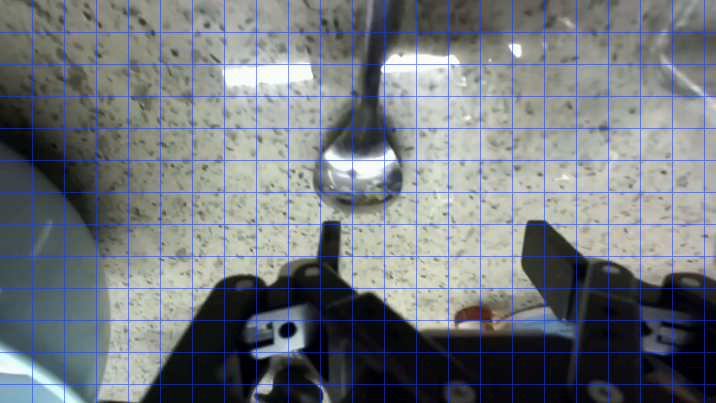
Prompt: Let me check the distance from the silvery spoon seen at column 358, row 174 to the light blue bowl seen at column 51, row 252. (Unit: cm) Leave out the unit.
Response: 12.4

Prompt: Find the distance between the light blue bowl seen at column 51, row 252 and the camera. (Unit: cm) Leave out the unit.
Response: 15.4

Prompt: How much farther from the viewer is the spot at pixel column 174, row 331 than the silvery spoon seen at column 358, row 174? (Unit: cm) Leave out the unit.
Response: 11.7

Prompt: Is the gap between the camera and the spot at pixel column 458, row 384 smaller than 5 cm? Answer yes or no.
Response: No

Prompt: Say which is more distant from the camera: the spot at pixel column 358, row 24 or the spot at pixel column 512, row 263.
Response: spot at pixel column 512, row 263

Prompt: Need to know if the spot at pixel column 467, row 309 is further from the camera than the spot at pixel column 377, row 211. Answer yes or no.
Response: Yes

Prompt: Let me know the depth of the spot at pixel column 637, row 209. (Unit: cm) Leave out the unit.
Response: 19.6

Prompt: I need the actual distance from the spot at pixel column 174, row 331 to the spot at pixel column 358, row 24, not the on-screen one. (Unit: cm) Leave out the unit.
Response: 26.6

